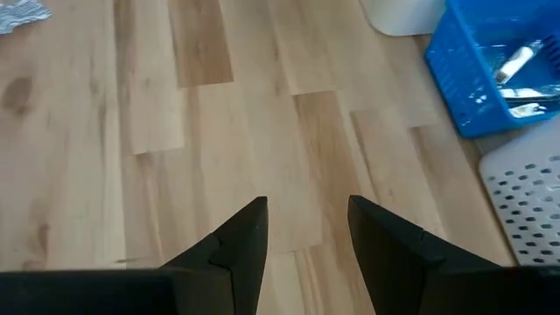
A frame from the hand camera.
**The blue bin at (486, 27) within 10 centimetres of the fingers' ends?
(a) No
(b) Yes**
(a)

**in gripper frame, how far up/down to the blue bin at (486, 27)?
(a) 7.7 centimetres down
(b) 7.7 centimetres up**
(b)

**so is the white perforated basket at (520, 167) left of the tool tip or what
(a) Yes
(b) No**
(b)

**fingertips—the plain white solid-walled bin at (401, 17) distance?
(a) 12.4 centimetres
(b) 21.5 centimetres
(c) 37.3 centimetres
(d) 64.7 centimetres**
(b)

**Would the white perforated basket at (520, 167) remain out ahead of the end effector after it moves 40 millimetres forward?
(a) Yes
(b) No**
(a)

